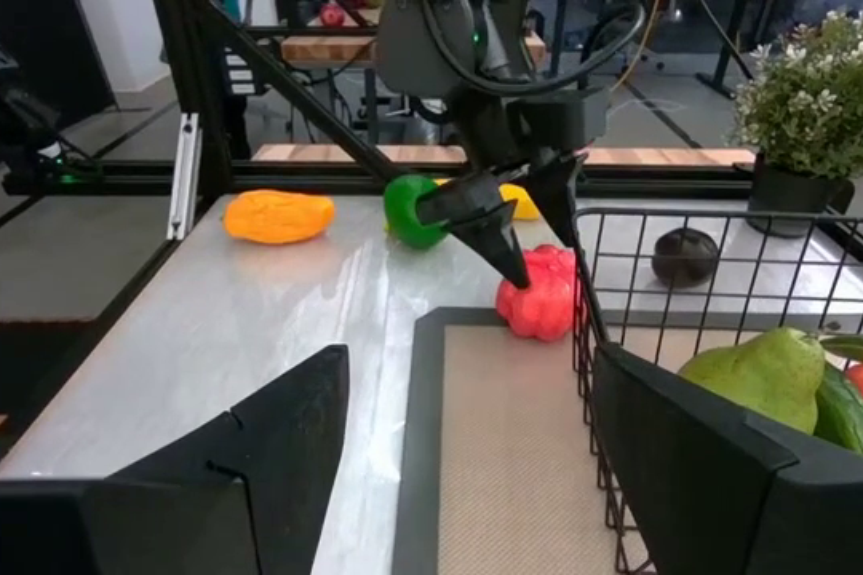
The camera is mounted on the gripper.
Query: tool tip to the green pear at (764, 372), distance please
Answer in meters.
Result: 0.262m
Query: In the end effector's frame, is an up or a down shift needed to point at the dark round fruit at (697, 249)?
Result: down
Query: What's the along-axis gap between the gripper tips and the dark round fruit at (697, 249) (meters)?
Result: 0.351m
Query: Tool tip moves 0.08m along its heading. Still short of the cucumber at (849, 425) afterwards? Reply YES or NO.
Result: YES
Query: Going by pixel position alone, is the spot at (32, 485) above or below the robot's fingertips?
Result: below
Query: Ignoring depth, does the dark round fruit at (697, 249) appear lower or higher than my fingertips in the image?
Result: higher
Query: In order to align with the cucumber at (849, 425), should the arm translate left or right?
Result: right
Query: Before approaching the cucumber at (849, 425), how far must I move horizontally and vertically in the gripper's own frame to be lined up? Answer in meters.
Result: right 0.240m, then down 0.134m
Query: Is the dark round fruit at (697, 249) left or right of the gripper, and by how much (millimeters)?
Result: right 226mm
